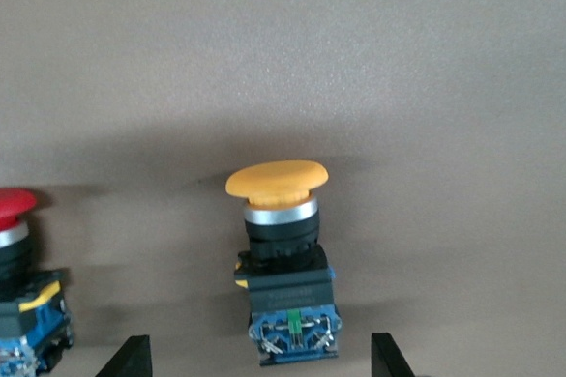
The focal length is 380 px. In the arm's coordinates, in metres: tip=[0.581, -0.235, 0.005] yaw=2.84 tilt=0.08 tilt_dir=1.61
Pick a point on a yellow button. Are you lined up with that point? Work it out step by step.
Yellow button: pixel (278, 184)
Going straight down, the gripper lands at: (261, 340)
Error right in the image ≈ 0.008 m
Error up in the image ≈ 0.071 m
Image right, in the arm's axes = (cos(yaw), sin(yaw)) = (cos(2.84), sin(2.84)) = (-0.955, 0.297)
Image up, in the arm's axes = (-sin(yaw), cos(yaw)) = (-0.297, -0.955)
Move = error right × image right + error up × image up = 0.008 × (-0.955, 0.297) + 0.071 × (-0.297, -0.955) = (-0.029, -0.065) m
New position = tip + move = (0.581, -0.235) + (-0.029, -0.065) = (0.552, -0.300) m
Distance to move = √((-0.029)² + (-0.065)²) = 0.071 m
Lined up (within 0.02 m)? 0.071 ≥ 0.02, so no
